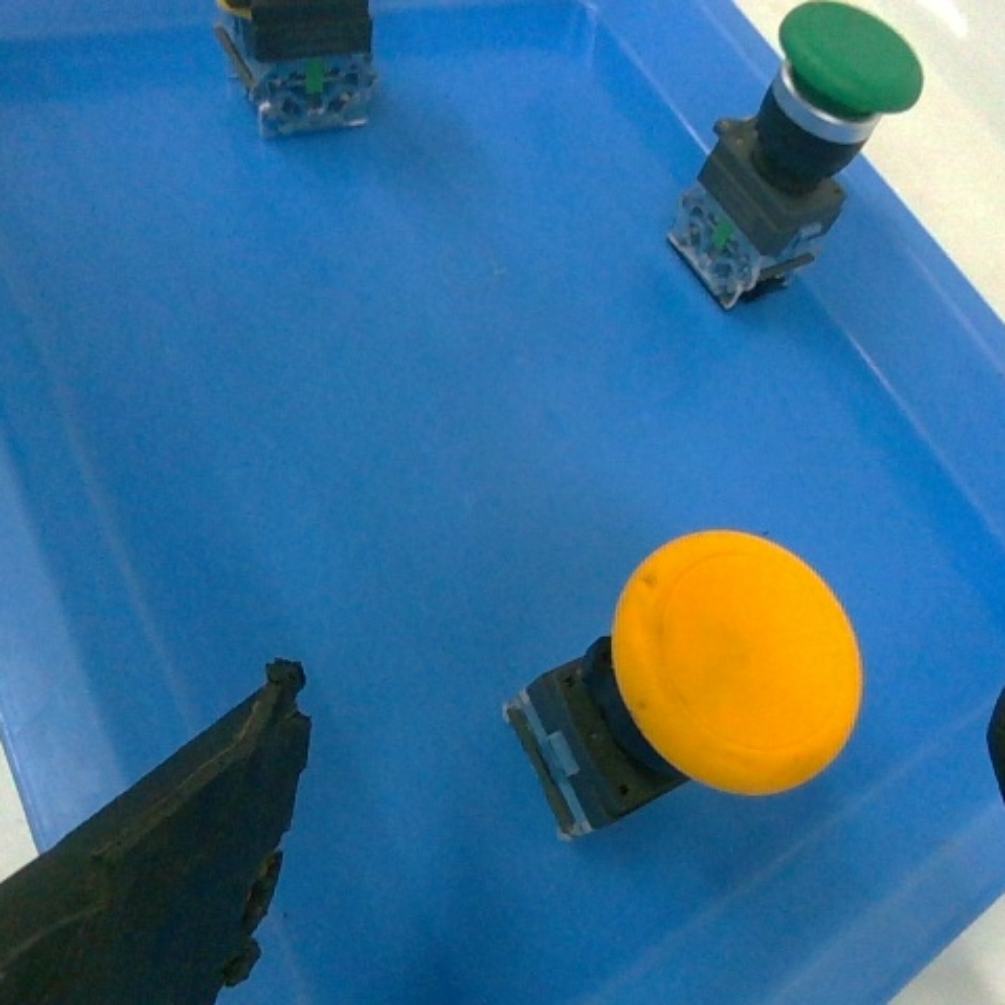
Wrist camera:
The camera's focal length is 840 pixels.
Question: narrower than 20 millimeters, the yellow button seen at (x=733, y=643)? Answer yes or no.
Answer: No

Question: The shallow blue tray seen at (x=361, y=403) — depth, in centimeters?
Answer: 20.3

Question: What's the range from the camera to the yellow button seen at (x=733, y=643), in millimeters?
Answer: 115

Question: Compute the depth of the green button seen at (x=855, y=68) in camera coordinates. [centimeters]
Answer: 19.5

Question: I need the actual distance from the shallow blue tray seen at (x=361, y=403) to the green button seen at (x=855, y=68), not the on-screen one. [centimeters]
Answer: 14.2

